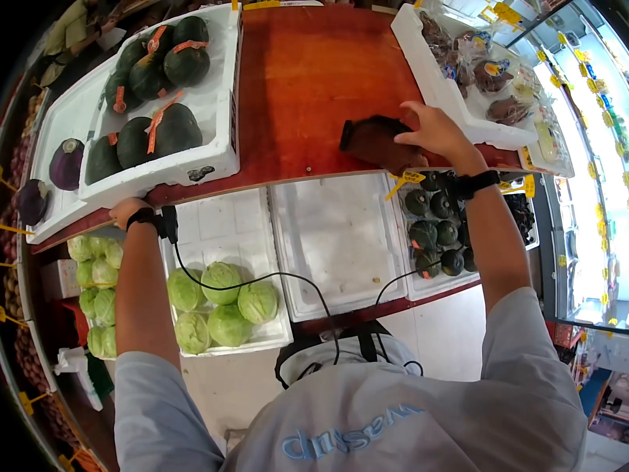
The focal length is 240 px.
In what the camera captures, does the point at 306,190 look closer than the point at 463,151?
No

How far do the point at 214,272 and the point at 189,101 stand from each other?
0.495 meters

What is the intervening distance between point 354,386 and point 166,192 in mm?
483

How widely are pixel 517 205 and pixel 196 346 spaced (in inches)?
61.92

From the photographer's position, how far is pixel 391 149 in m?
0.406

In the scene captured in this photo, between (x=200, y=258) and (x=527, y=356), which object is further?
(x=200, y=258)

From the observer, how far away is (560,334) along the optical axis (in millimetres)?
1247

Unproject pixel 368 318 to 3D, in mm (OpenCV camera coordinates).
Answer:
(206, 322, 888)

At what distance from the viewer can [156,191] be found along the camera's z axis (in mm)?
408

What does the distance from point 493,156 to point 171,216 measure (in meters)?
0.785

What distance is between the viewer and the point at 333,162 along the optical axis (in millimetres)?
458

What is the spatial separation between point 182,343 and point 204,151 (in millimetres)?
644

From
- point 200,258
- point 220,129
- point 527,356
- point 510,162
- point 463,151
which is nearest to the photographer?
point 527,356

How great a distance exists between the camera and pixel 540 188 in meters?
1.464

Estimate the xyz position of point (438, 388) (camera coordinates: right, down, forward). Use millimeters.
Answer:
(157, 202, 241)

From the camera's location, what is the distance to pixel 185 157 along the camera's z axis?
319 millimetres

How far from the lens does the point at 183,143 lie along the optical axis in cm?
32.9

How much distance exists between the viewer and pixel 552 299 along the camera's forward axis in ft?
4.632

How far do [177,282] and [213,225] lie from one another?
244mm

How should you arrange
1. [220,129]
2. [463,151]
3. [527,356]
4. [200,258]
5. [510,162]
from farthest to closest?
[200,258], [510,162], [220,129], [463,151], [527,356]

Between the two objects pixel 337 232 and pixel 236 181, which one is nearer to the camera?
pixel 236 181

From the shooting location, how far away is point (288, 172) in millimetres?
445

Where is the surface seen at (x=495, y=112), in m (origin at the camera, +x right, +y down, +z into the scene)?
(0.474, -0.345, 0.452)
